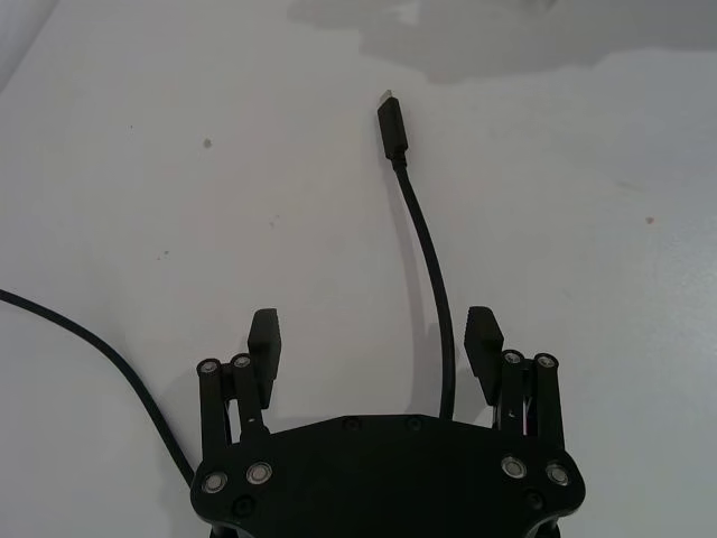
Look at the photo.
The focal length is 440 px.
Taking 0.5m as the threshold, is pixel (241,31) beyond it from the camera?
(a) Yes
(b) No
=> b
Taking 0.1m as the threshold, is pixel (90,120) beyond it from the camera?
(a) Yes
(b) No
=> a
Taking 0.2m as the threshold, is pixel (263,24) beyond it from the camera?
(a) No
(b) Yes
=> b
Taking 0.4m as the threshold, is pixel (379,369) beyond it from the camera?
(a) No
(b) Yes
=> a
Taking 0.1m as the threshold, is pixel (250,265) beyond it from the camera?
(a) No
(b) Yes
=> b
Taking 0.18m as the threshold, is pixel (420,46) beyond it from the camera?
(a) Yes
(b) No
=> a
